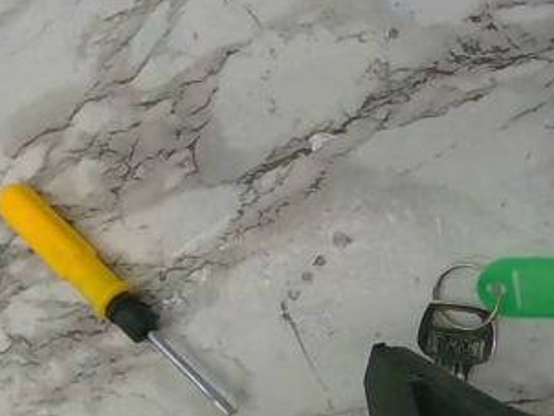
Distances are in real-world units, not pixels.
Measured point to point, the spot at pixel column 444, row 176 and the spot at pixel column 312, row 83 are 6.0 centimetres apart.
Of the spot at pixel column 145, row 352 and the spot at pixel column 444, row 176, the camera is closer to the spot at pixel column 444, row 176.
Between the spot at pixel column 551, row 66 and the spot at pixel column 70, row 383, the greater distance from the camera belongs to the spot at pixel column 70, row 383.
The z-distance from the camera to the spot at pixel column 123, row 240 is 30.6 centimetres.
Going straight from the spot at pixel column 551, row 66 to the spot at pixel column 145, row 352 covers 18.6 centimetres.
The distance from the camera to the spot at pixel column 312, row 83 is 27.6 centimetres.
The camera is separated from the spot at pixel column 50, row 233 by 30.3 centimetres.
